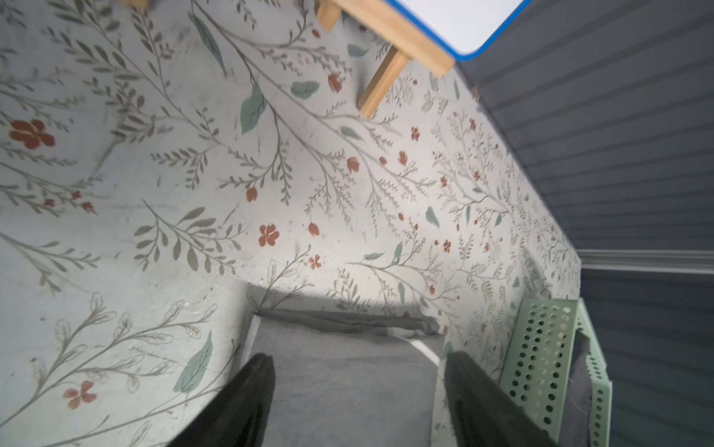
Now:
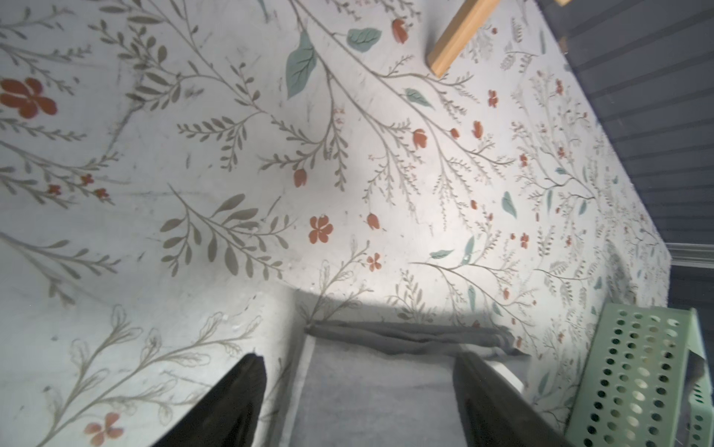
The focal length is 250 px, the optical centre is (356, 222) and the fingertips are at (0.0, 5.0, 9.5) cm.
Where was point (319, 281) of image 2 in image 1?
[267, 276]
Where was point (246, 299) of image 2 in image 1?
[205, 290]
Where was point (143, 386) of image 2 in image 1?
[115, 360]
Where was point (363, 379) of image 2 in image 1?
[301, 352]
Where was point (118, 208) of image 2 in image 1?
[100, 216]
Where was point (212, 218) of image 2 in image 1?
[178, 225]
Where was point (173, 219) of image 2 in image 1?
[145, 226]
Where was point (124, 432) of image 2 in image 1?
[97, 397]
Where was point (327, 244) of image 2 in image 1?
[274, 247]
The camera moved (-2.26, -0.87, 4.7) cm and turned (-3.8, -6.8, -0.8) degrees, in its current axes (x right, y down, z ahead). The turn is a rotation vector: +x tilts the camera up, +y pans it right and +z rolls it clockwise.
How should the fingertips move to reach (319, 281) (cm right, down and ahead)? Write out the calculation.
Same point in image 1: (267, 276)
Lens distortion: small
With the camera's turn undone = (267, 276) rotated by (3.8, 6.8, 0.8) degrees = (299, 256)
Shift in y = 256 - 281 = -25 px
Pixels from centre = 256 - 222 = 34 px
Depth = (focal length * move down - pixels from centre * move ahead) / shift = (250 * (-0.87) - 34 * 4.7) / (-25) = (-217.5 - 159.8) / (-25) = -377.3 / (-25) = 15.1 cm
Right of the camera ~ -2.2 cm
Down from the camera ~ 3.3 cm
Offset = (right, down, depth) - fingertips = (-2.2, 3.3, 15.1) - (0.0, 5.0, 9.5) = (-2.2, -1.7, 5.6) cm
Between the fingers? no
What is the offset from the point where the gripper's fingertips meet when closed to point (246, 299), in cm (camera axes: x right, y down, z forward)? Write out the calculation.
Same point in image 1: (205, 290)
Lens distortion: small
With the camera's turn undone = (205, 290) rotated by (3.8, 6.8, 0.8) degrees = (244, 267)
Shift in y = 267 - 299 = -32 px
Pixels from centre = 267 - 222 = 45 px
Depth = (focal length * move down - pixels from centre * move ahead) / shift = (250 * (-0.87) - 45 * 4.7) / (-32) = (-217.5 - 211.5) / (-32) = -429 / (-32) = 13.4 cm
Right of the camera ~ -5.9 cm
Down from the camera ~ 3.9 cm
Offset = (right, down, depth) - fingertips = (-5.9, 3.9, 13.4) - (0.0, 5.0, 9.5) = (-5.9, -1.1, 3.9) cm
Between the fingers? no
